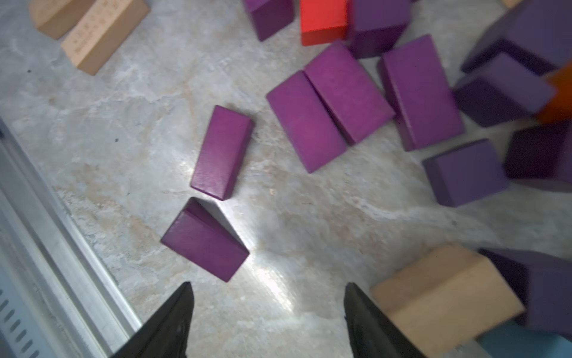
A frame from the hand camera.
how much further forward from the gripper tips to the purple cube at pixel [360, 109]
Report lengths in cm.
7.8 centimeters

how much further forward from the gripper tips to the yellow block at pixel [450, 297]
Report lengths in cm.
1.5 centimeters

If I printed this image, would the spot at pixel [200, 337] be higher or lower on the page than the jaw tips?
lower

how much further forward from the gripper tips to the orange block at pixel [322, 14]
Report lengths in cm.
10.8 centimeters

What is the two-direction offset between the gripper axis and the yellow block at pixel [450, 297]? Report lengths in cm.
right 10.3 centimeters, down 2.3 centimeters

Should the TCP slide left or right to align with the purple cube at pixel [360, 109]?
right

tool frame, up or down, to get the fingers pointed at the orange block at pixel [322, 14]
up

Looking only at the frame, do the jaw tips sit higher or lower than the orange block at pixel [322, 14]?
lower

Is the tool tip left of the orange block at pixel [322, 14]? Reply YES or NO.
YES

